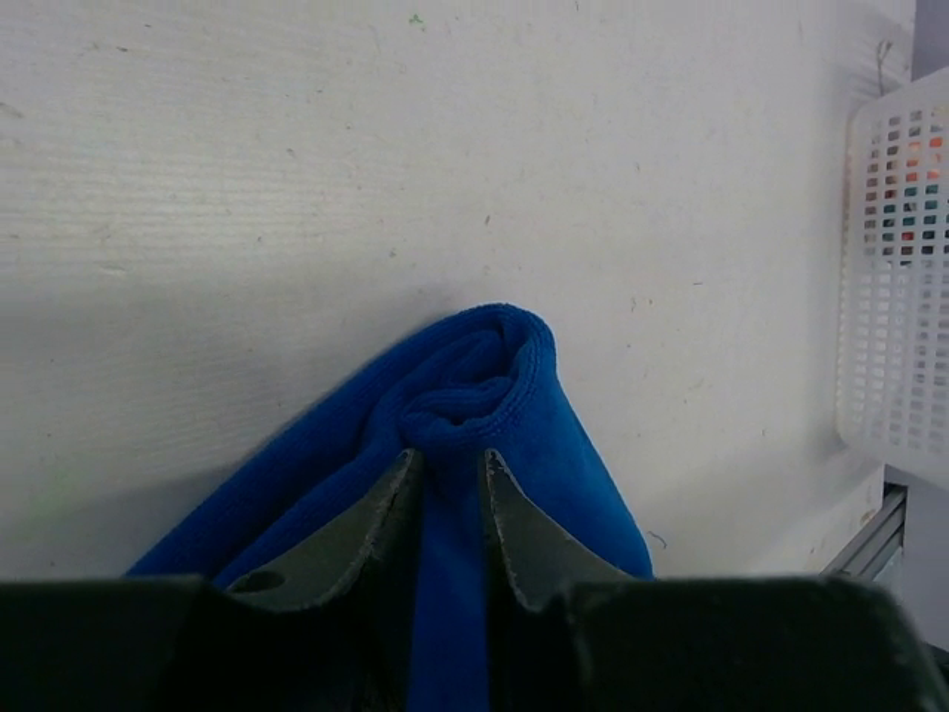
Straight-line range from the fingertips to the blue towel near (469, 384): 4cm.
